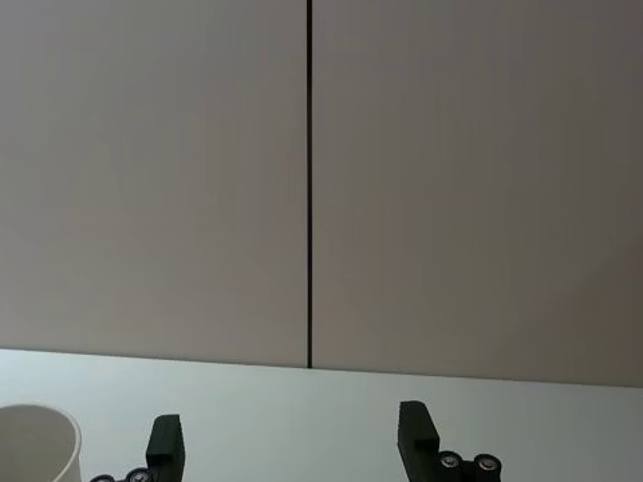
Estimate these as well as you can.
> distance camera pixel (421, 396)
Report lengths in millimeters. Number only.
496
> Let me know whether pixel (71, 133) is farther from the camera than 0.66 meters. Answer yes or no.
no
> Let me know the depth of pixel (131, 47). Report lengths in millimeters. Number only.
425
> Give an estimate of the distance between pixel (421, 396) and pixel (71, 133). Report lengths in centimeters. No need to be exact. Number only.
40
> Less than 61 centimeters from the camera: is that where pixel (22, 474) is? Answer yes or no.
yes
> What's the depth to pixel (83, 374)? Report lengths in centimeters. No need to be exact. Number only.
51
